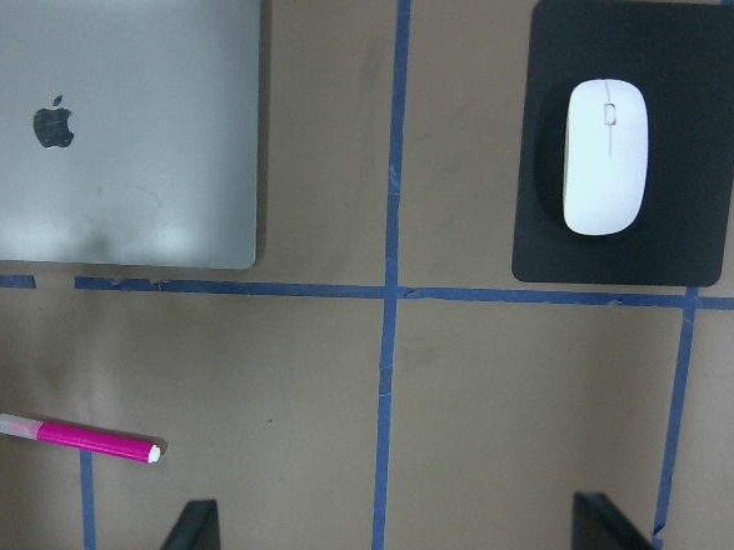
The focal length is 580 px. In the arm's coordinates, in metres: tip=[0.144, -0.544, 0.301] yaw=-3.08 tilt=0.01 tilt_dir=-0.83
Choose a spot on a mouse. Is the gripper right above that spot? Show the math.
Mouse: pixel (605, 156)
Spot straight below the gripper: (368, 334)
Offset right in the picture: about 0.172 m
Offset up in the picture: about 0.131 m
Picture right, in the arm's axes = (cos(yaw), sin(yaw)) = (cos(-3.08), sin(-3.08)) = (-0.998, -0.062)
Picture up, in the arm's axes = (-sin(yaw), cos(yaw)) = (0.062, -0.998)
Move = offset right * picture right + offset up * picture up = 0.172 * (-0.998, -0.062) + 0.131 * (0.062, -0.998) = (-0.164, -0.141) m
Goal = tip + move = (0.144, -0.544) + (-0.164, -0.141) = (-0.020, -0.685) m
Distance to move = sqrt((-0.164)^2 + (-0.141)^2) = 0.216 m
Lined up (within 0.02 m)? 0.216 >= 0.02, so no
